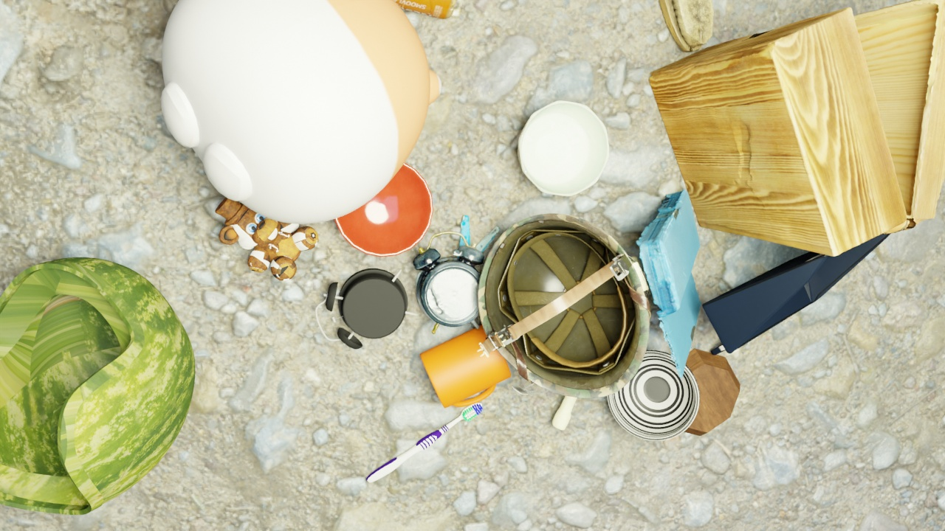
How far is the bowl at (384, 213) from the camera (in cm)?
84.6
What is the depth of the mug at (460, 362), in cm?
88.9
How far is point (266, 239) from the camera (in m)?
0.779
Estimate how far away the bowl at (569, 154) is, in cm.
86.0
